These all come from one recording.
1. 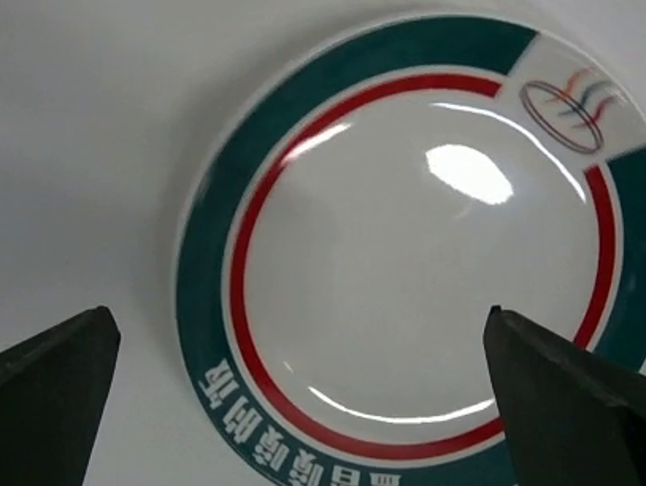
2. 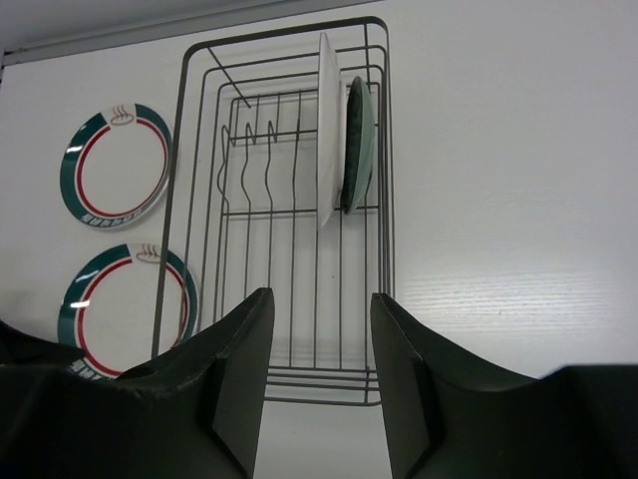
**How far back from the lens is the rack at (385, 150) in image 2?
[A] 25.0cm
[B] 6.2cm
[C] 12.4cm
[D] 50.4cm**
D

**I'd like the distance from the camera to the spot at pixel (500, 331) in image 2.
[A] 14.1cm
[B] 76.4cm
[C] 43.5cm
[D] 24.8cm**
C

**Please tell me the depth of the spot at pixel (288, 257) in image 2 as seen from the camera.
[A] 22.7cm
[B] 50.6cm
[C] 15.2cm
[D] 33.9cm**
B

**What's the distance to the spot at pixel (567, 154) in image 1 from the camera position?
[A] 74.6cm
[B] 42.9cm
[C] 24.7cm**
C

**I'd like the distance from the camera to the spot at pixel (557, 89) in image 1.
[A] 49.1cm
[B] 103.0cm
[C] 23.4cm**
C

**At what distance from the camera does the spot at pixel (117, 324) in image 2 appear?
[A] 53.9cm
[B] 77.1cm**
A

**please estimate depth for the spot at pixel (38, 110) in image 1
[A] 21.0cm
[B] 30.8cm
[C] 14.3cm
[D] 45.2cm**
A

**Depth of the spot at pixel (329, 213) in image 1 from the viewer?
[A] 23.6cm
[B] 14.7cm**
A

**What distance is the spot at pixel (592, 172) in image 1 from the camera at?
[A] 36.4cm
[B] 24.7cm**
B

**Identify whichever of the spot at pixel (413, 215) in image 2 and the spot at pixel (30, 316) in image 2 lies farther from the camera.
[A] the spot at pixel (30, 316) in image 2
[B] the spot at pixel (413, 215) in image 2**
A

